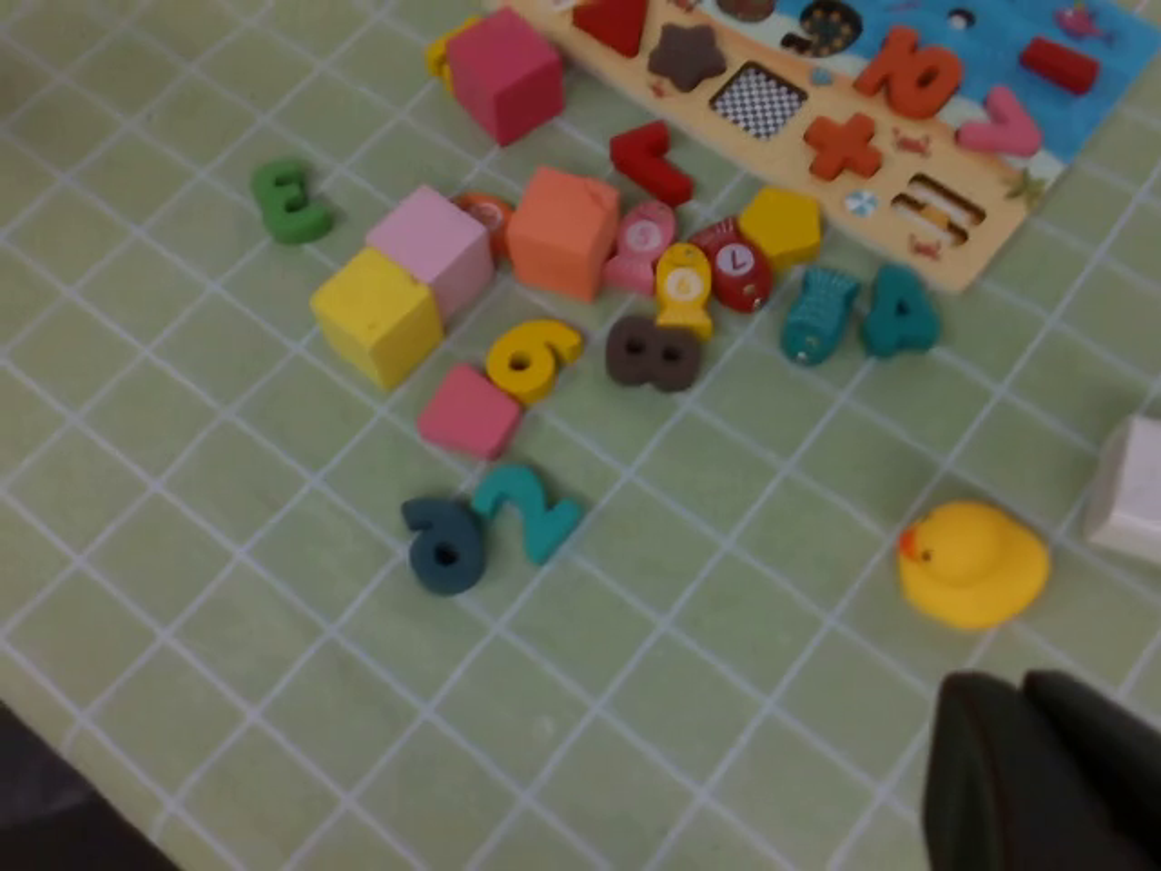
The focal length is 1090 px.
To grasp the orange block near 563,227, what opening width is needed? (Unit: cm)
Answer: 4.5 centimeters
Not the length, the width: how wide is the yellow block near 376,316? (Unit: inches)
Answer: 1.9 inches
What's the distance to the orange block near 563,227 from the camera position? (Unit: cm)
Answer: 44.3 centimeters
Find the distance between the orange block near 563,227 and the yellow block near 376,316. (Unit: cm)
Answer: 8.3 centimeters
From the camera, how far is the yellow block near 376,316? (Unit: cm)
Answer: 42.7 centimeters
